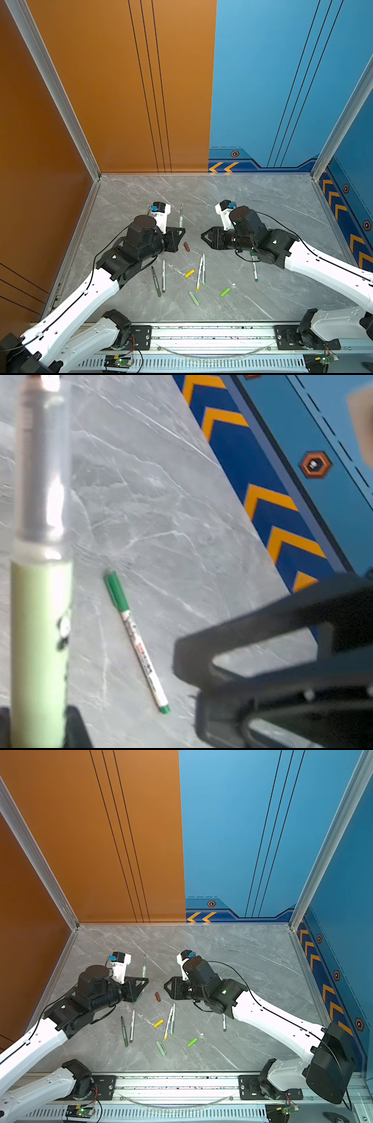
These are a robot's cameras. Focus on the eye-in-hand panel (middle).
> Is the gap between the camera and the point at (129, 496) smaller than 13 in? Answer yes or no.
no
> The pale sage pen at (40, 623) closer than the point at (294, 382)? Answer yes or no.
yes
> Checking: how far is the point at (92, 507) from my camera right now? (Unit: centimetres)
46.5 cm
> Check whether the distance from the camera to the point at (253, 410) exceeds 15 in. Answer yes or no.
yes
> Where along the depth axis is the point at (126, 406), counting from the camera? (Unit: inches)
23.7 in
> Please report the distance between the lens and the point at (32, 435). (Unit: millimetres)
62 mm
